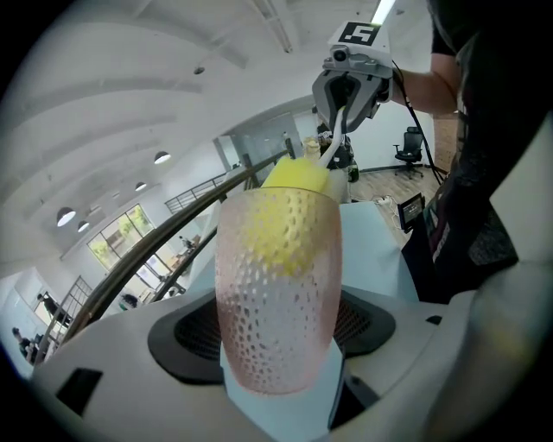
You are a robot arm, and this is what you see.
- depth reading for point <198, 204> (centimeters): 70
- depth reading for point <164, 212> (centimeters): 549
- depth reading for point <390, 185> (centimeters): 214
